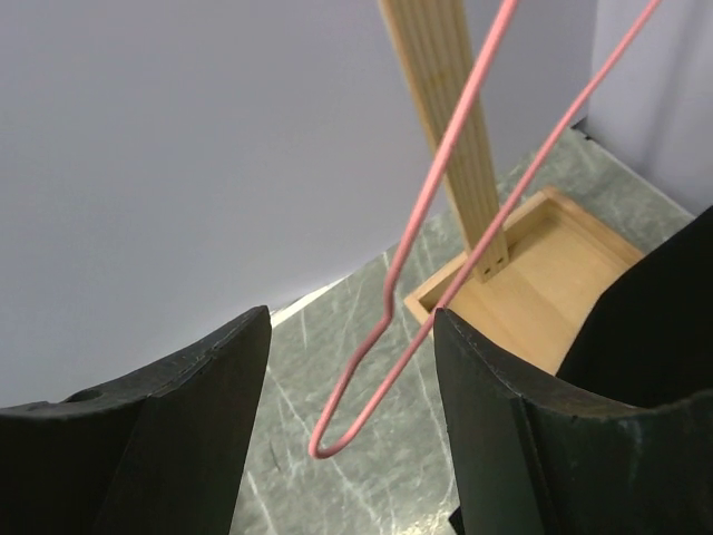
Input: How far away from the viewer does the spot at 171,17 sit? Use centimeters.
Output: about 34.2cm
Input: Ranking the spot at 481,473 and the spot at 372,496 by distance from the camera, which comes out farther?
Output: the spot at 372,496
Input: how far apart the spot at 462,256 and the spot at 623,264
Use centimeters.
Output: about 18.1cm
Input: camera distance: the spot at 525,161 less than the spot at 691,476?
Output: no
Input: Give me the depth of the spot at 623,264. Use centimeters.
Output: about 49.8cm
